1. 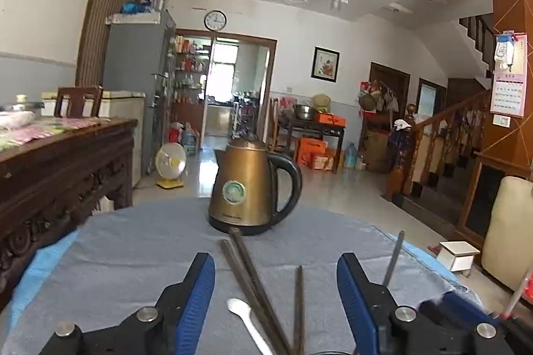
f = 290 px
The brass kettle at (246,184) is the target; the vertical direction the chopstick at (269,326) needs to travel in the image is up.
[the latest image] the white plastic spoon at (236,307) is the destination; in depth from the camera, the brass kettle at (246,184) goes closer
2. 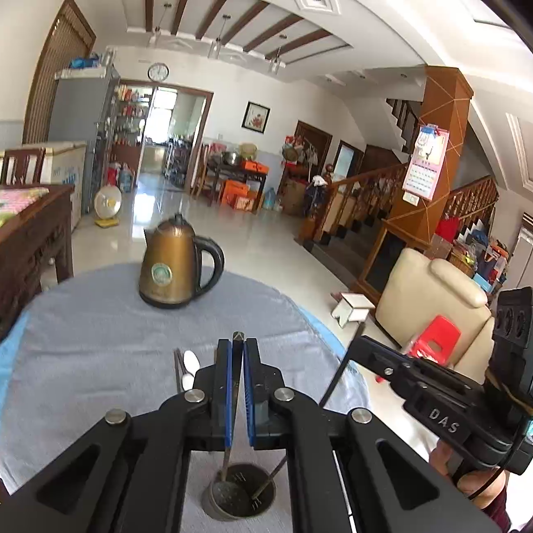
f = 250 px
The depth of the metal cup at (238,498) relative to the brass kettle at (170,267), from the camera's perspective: closer.
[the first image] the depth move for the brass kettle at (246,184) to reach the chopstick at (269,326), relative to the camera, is closer
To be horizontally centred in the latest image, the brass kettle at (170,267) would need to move right.
